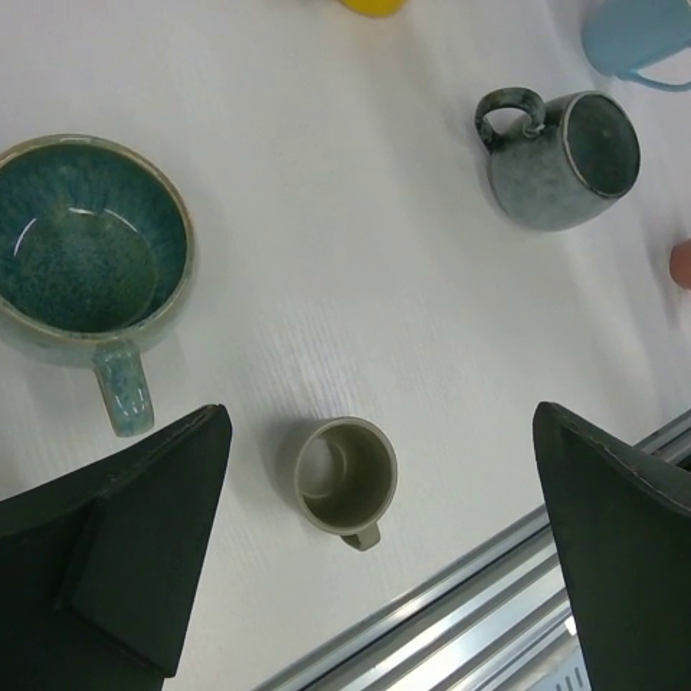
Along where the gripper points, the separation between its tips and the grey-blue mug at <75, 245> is 6 inches.
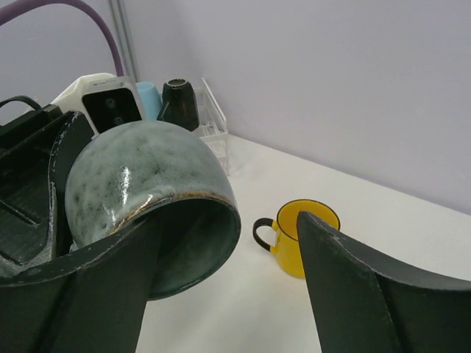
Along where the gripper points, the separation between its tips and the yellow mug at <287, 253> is 4 inches.
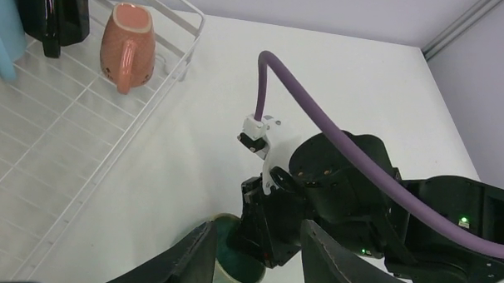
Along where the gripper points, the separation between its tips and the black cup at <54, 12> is 12 inches.
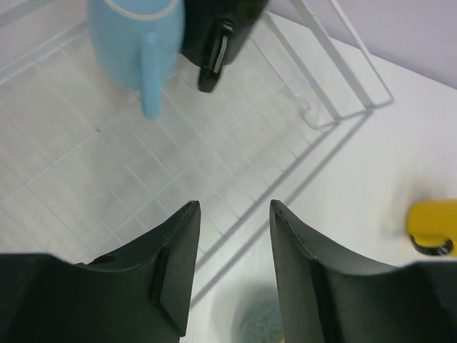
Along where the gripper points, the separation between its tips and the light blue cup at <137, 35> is 5 inches.
